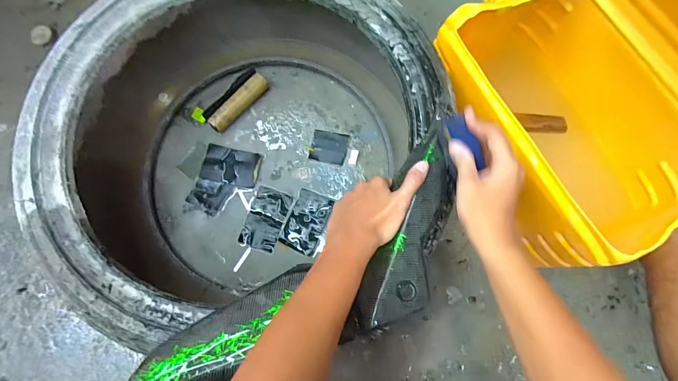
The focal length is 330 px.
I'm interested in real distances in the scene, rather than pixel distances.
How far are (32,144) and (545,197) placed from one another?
2.170 ft

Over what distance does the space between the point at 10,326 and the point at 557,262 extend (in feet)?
2.988

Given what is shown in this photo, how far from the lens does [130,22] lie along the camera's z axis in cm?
48.0

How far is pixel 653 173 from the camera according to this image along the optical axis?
1.717 ft

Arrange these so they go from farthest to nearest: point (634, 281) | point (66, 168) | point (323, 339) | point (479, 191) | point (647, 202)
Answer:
point (634, 281) > point (647, 202) > point (66, 168) > point (479, 191) > point (323, 339)

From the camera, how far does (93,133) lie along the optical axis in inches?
22.66

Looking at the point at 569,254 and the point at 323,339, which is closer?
the point at 323,339

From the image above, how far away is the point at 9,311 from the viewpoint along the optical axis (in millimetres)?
590

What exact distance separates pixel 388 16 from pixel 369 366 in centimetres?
56.7

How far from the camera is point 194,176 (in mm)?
656

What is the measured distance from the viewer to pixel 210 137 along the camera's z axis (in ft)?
2.216

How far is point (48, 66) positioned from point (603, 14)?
78.5 centimetres

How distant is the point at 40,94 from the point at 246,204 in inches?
13.11

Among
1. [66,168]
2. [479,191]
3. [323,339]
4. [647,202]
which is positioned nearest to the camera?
[323,339]

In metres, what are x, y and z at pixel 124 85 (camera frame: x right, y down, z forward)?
(-0.388, -0.190, 0.602)

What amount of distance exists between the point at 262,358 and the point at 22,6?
37.64 inches

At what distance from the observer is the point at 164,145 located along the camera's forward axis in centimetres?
66.2

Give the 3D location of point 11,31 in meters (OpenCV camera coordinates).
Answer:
(-0.702, -0.341, 0.712)

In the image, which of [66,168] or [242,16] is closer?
[66,168]

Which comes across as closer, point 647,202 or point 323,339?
point 323,339

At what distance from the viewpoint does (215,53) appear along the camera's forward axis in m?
0.667

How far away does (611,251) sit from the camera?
1.300 feet

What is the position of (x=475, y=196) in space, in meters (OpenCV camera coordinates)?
(0.144, 0.006, 0.350)
